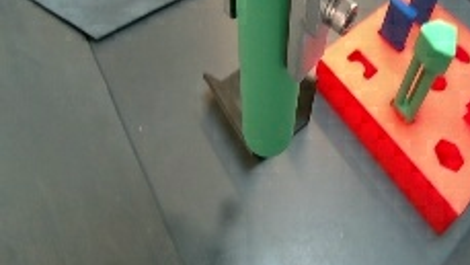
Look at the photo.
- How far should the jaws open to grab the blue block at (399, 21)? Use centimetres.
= 4
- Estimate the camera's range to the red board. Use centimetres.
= 43
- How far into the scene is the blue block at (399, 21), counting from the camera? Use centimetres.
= 46
